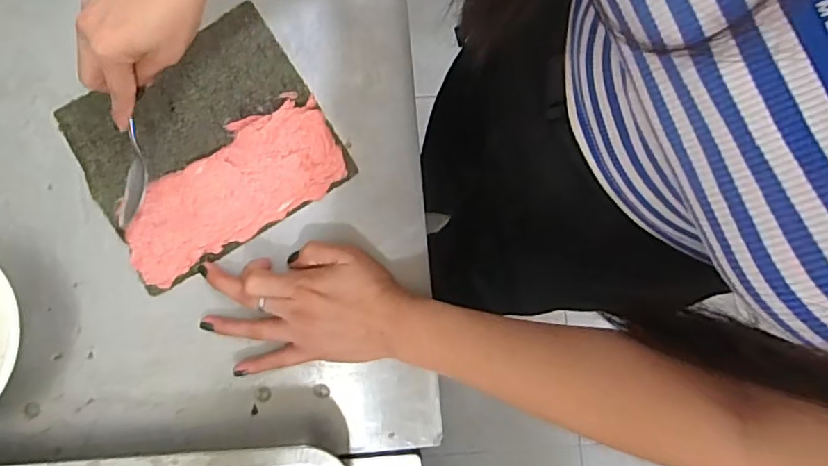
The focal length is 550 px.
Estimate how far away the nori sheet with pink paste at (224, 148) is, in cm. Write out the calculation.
Endpoints: (101, 211), (310, 90)
Actual size: about 20.1 cm
Apparent size = sqrt((310 - 101)^2 + (211 - 90)^2) = 241 px
Distance from the camera = focal length * actual size / apparent size = 550 * 20.1 / 241 = 45.9 cm
